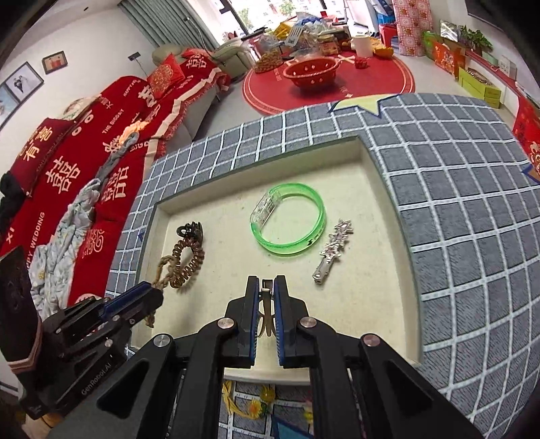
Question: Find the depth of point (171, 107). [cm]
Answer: 112.7

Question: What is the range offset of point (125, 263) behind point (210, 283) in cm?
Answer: 10.0

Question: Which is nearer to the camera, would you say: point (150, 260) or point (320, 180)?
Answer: point (320, 180)

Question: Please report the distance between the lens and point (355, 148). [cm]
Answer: 19.2

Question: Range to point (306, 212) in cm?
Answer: 20.4

